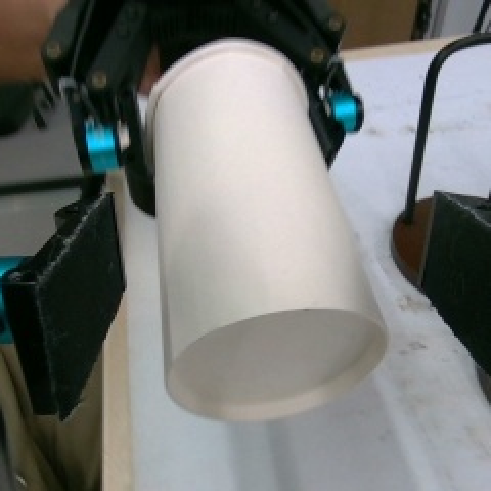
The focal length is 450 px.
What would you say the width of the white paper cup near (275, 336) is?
1.8 inches.
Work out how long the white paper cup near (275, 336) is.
4.3 inches.
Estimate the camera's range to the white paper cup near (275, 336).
3.7 inches.
